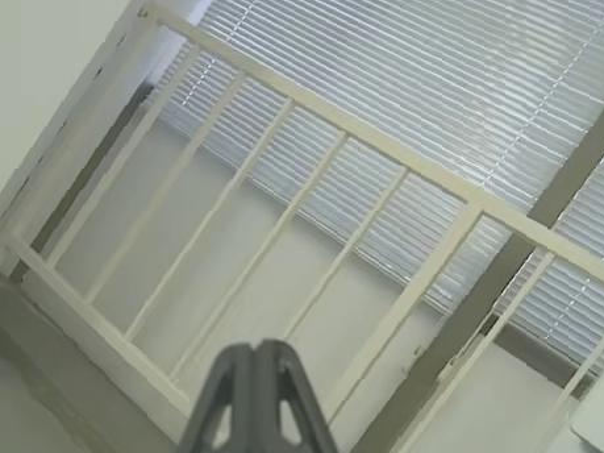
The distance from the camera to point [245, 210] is 144 centimetres.
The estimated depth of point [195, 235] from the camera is 144 centimetres.
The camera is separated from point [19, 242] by 163 centimetres.
